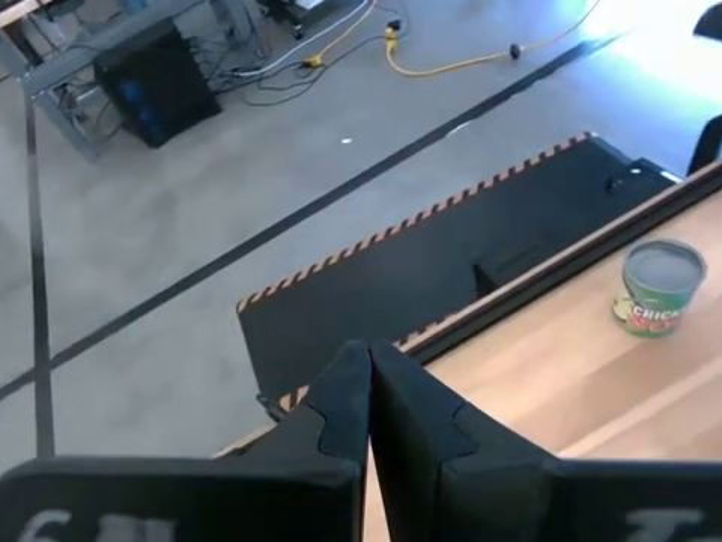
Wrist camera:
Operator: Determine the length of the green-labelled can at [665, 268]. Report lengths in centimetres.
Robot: ~10.2 centimetres
